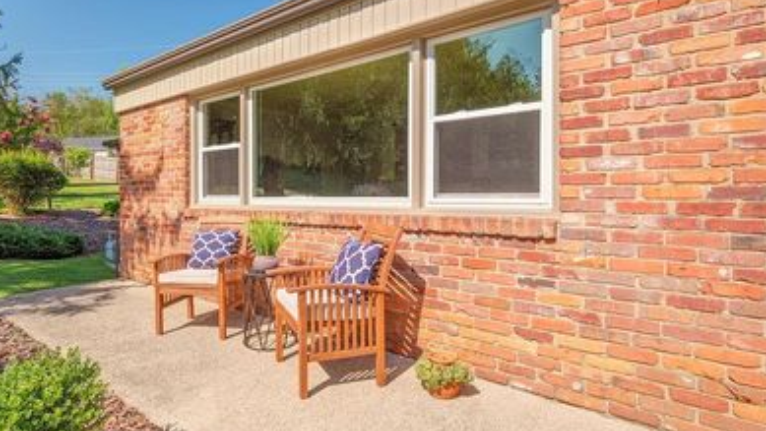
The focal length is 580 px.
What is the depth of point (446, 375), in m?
3.770
